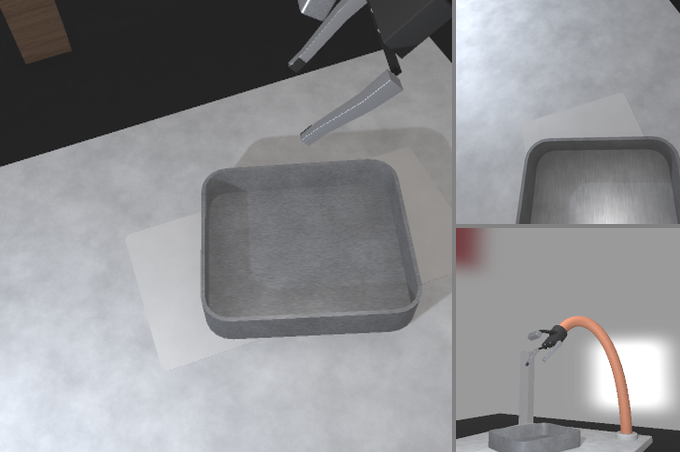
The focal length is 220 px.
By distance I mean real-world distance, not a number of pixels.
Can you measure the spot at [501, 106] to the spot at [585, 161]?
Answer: roughly 22.4 centimeters
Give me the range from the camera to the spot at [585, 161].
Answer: roughly 40.3 centimeters
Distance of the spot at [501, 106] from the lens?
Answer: roughly 49.5 centimeters
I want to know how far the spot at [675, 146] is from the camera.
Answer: roughly 39.0 centimeters
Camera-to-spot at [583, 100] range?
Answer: roughly 46.6 centimeters
